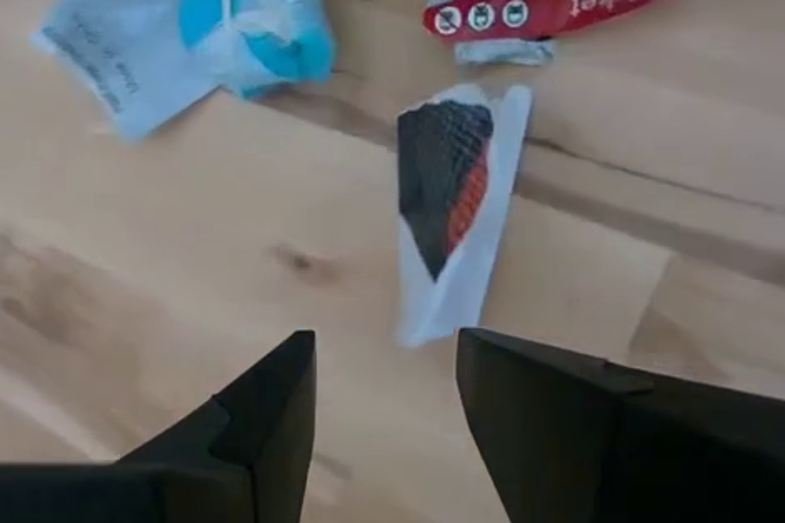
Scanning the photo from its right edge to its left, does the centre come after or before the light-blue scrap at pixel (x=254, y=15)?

before

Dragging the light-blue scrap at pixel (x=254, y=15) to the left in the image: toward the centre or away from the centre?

away from the centre

